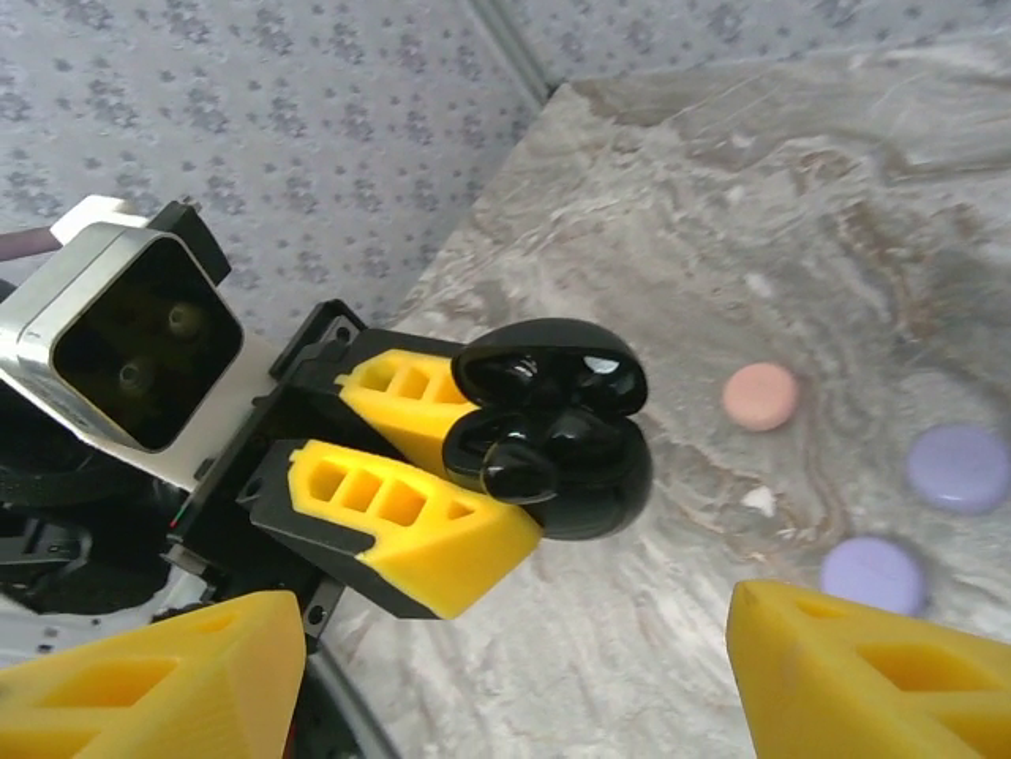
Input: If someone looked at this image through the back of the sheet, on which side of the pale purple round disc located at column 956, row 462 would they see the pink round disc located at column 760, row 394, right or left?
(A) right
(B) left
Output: A
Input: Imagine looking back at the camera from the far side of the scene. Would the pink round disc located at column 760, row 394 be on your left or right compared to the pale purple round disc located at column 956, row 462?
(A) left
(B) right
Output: B
